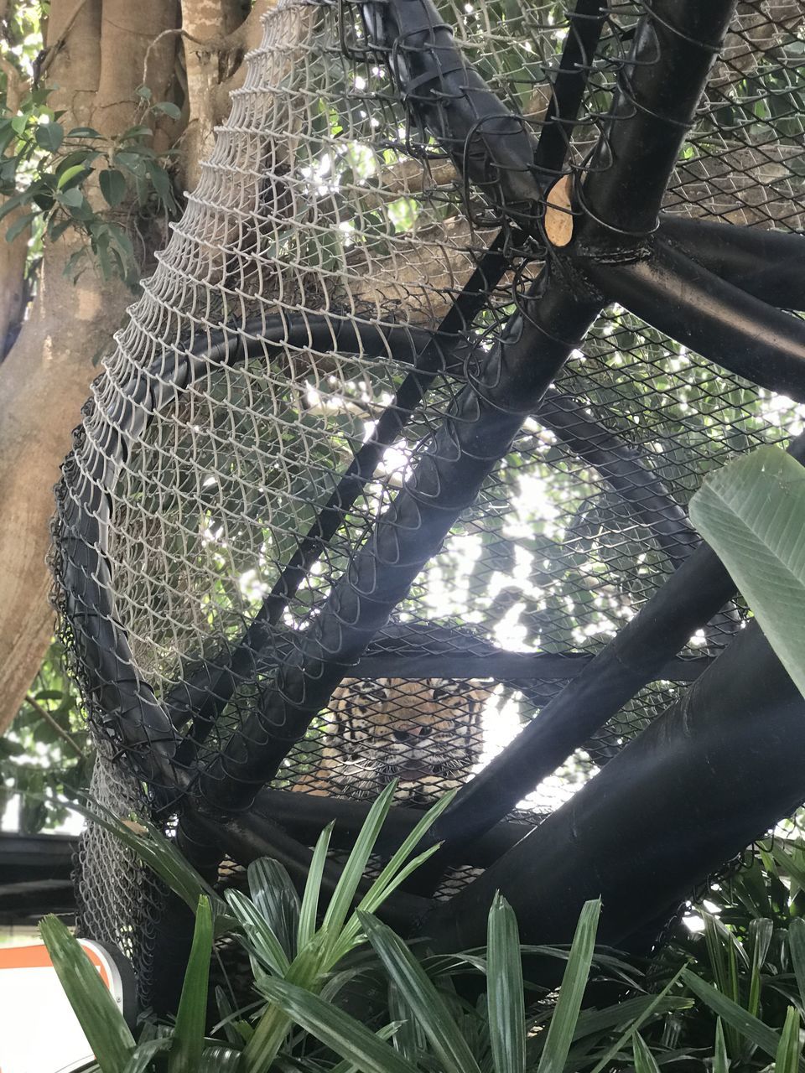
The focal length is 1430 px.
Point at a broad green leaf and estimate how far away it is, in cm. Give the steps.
Location: (276, 900)
Opposite edges: (261, 857), (295, 955)
Size in the image = sqrt((295 - 261)**2 + (955 - 857)**2) = 104 px
Actual size ~ 13.1 cm
Depth = focal length * actual size / size in the image = 1430 * 13.1 / 104 = 180.1 cm
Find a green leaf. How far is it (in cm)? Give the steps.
Location: (392, 874)
Opposite edges: (334, 961), (454, 791)
Size in the image = sqrt((454 - 334)**2 + (961 - 791)**2) = 208 px
Actual size ~ 24.8 cm
Depth = focal length * actual size / size in the image = 1430 * 24.8 / 208 = 170.5 cm
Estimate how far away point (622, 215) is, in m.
1.327
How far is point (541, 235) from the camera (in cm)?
135.3
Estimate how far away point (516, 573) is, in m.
1.945
